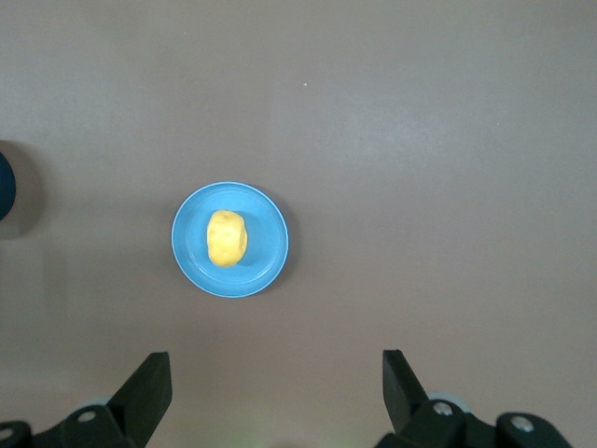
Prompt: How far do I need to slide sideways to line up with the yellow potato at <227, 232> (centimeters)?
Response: Left 10.0 centimeters.

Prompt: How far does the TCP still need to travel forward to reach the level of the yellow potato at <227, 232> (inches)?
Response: ~15.8 inches.

